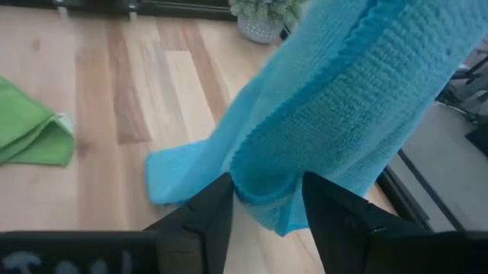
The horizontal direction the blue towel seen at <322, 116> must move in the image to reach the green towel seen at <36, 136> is left.
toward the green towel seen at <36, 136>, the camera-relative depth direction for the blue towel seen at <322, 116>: farther
